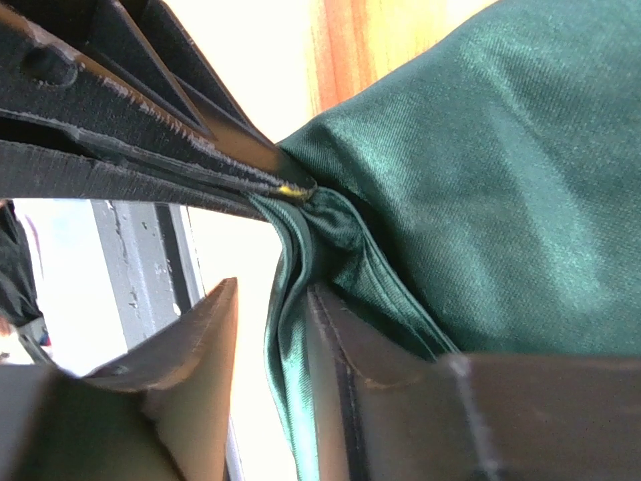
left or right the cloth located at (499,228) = Right
